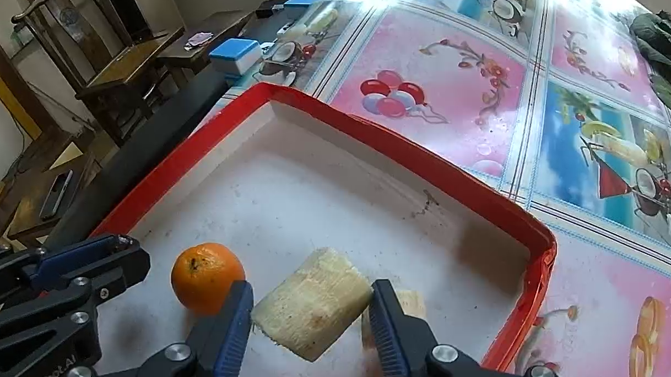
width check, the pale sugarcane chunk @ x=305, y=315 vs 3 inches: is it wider no
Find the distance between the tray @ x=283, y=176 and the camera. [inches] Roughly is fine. 8 inches
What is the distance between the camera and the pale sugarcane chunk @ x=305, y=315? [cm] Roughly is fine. 10 centimetres
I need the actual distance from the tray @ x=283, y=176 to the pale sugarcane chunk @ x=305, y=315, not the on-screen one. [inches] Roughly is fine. 5 inches
